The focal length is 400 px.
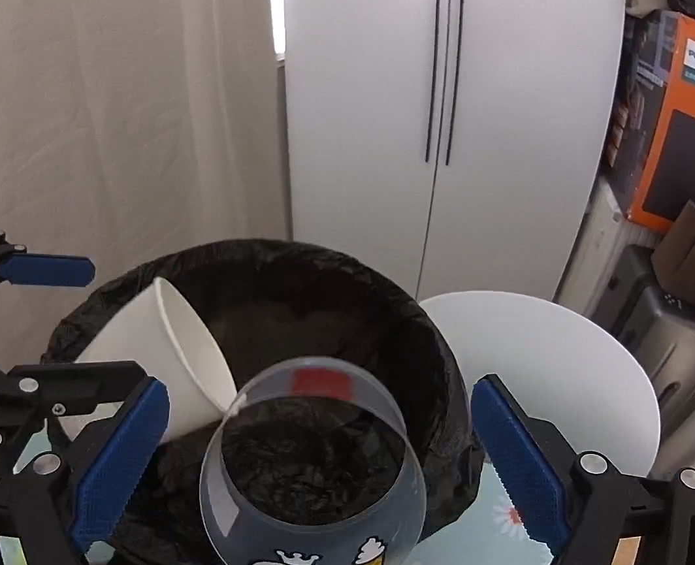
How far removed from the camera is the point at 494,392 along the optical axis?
0.103m

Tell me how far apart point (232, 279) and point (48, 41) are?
1.709 ft

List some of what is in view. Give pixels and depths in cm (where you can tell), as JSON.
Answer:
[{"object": "clear plastic cup", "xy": [313, 476]}, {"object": "paper cup", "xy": [164, 351], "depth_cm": 16.5}, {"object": "white chair", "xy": [563, 357], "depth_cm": 41.3}, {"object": "suitcase", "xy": [675, 345]}, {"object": "white cabinet", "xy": [447, 65], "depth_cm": 97.3}]

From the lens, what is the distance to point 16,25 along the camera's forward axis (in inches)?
13.19

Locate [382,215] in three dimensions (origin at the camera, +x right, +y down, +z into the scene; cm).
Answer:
(11.9, -22.3, 134.1)

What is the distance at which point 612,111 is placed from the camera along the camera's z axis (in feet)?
2.949

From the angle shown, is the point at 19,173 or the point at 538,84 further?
the point at 538,84

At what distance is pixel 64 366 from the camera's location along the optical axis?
113 millimetres

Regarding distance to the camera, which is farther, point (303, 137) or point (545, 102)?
point (303, 137)

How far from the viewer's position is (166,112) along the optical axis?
719mm

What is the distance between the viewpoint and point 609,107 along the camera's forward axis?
868 millimetres

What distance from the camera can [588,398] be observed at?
1.282ft

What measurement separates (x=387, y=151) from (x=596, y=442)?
1.027m

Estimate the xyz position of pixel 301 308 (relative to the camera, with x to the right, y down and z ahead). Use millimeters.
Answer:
(-39, 22, 340)

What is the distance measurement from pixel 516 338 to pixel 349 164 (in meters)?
0.959

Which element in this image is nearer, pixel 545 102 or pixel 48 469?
pixel 48 469

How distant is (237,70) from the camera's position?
90.9 cm

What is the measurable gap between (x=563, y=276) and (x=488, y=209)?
37.7 centimetres
